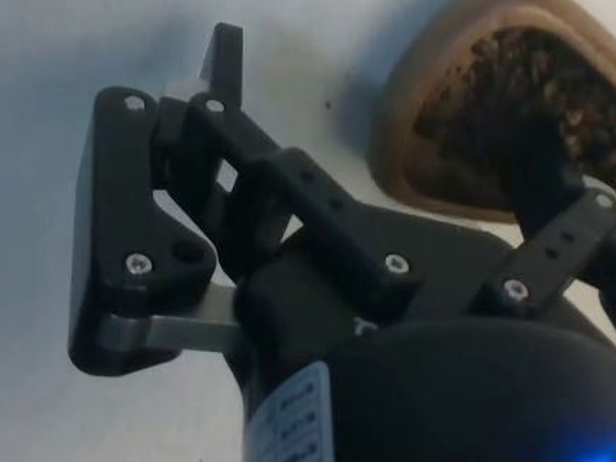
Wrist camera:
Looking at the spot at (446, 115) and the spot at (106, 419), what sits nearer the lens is the spot at (446, 115).
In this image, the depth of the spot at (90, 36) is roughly 0.260 metres.
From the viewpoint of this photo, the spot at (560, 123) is 0.268 metres away.
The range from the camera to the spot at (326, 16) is 0.260 metres.
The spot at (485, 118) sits 0.261 metres from the camera.
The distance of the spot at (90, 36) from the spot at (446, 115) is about 0.109 metres.
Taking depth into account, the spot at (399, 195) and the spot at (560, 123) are 0.053 metres apart.
